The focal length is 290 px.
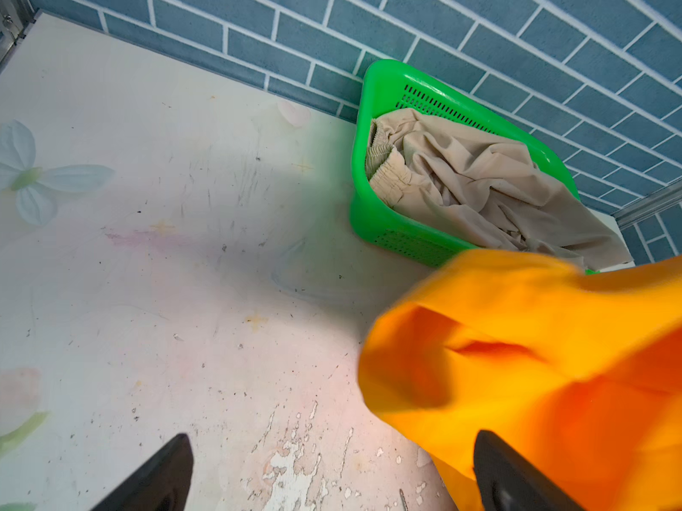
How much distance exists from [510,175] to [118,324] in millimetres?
514

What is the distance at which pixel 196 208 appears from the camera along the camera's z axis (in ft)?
1.10

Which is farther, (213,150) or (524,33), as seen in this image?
(524,33)

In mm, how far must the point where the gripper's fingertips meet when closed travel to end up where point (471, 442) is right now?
128

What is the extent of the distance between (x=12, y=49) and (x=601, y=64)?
30.25 inches

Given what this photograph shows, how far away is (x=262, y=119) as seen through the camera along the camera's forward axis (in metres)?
0.44

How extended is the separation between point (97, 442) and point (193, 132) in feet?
1.09

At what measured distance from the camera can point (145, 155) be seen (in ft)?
1.12

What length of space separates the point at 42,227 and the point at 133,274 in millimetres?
91

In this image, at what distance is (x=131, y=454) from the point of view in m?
0.22

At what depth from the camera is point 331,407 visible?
296 millimetres

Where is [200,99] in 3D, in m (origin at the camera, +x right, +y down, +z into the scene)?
(-0.196, -0.200, 0.410)

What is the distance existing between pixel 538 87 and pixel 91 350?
2.193ft

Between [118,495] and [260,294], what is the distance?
0.26 m

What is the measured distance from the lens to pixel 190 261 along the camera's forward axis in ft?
1.00

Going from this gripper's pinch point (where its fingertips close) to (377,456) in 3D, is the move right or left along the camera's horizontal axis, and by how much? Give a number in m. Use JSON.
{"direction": "right", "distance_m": 0.042}

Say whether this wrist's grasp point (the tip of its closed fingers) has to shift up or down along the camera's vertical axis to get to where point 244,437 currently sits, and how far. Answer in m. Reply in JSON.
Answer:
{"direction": "down", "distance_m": 0.101}

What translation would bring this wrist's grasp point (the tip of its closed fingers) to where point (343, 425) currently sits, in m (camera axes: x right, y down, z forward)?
(0.006, 0.112, 0.204)

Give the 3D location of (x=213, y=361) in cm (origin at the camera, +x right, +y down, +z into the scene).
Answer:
(-12.6, 9.8, 27.2)

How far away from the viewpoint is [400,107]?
46.6cm

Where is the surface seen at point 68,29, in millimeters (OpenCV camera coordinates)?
(-349, -270, 379)

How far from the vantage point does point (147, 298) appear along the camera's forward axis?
274 mm

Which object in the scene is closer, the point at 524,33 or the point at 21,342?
the point at 21,342

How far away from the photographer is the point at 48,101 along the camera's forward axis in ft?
1.07

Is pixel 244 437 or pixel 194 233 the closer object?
pixel 244 437

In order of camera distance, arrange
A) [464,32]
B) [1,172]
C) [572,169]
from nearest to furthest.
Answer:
[1,172]
[464,32]
[572,169]

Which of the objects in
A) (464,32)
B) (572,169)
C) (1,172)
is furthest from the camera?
(572,169)
